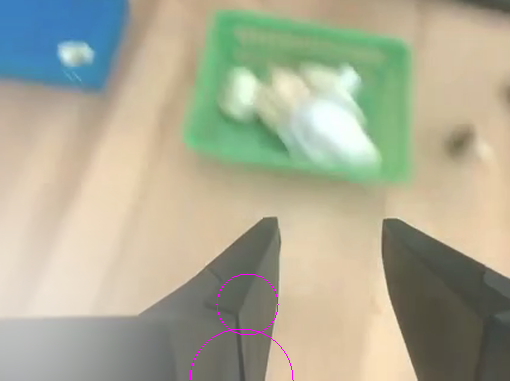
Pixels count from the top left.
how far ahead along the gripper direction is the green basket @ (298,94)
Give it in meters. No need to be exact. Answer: 0.17 meters
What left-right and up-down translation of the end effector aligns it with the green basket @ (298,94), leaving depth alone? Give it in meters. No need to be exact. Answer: 0.01 meters to the left, 0.01 meters up
